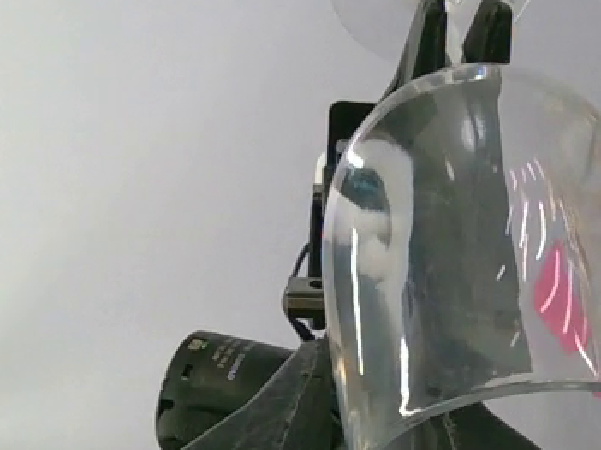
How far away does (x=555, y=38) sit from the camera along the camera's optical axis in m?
0.620

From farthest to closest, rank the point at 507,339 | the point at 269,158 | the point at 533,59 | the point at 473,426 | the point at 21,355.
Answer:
the point at 21,355 → the point at 269,158 → the point at 533,59 → the point at 507,339 → the point at 473,426

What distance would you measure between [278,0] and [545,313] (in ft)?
1.925

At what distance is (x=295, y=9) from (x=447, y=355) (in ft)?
1.912

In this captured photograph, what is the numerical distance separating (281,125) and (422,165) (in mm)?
542

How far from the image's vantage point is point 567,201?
0.132 meters

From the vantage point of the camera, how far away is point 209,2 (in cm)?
67.8

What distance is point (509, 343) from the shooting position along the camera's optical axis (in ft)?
0.386

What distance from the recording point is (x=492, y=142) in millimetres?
139

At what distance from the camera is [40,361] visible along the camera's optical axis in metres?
0.754

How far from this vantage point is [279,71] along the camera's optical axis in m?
0.672

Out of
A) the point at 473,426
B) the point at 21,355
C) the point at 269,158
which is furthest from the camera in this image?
the point at 21,355

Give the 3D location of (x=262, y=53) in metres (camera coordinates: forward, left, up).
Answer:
(0.673, 0.031, 0.150)

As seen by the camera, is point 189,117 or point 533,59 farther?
point 189,117

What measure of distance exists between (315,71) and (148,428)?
1.247 ft

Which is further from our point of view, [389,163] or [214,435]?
[389,163]

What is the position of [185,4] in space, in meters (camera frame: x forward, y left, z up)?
(0.683, 0.098, 0.193)

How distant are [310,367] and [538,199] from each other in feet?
0.169

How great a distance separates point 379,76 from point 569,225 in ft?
1.763

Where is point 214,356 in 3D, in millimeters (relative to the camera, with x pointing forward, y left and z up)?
(311, 35, -55)

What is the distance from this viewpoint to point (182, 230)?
0.708m

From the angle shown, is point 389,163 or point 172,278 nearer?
point 389,163

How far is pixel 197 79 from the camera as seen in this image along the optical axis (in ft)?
2.256
